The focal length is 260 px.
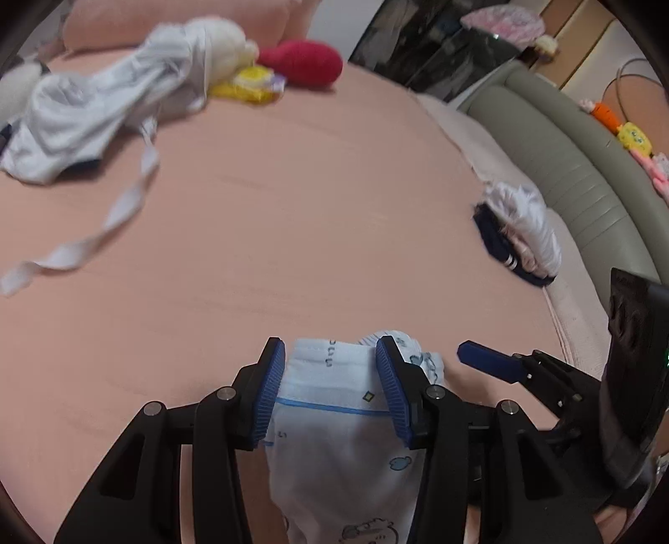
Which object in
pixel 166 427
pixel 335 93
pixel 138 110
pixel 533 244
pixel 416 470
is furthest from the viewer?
pixel 335 93

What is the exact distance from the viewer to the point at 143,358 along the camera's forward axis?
0.365ft

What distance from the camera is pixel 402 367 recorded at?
97 millimetres

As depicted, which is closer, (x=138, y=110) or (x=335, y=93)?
(x=138, y=110)

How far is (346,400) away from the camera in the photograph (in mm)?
113

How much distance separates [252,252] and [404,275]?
0.140m

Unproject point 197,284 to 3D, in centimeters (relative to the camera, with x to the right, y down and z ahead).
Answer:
(-8.3, 0.4, 14.9)

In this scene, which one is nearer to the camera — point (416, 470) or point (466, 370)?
point (416, 470)

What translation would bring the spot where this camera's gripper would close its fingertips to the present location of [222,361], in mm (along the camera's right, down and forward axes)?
(-60, 13, 2)

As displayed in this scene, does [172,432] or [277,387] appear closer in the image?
[172,432]

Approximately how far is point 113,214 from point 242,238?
0.107 metres

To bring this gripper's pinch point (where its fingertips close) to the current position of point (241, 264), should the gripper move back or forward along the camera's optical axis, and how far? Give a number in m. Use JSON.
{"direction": "forward", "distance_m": 0.039}

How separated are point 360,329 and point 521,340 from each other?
0.274 m

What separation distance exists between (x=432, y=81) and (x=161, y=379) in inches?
90.45

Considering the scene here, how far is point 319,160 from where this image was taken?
0.279 meters

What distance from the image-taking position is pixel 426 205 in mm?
335

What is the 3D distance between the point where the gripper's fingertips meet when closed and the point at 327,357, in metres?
0.006

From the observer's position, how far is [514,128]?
793 mm

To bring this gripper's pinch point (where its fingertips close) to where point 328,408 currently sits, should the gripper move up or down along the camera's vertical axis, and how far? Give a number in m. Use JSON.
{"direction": "down", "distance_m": 0.027}

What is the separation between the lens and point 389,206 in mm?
289

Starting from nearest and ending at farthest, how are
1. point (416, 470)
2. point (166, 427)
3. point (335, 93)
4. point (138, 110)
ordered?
point (166, 427), point (416, 470), point (138, 110), point (335, 93)

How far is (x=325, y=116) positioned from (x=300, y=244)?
0.936ft

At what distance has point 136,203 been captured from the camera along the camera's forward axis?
15.2 centimetres

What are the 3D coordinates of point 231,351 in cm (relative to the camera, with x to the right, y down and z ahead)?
(-5.6, 4.3, 13.8)

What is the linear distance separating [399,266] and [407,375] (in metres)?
0.160

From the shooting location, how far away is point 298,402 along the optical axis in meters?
0.112

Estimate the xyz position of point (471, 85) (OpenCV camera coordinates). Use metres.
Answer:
(1.162, -1.560, 1.415)
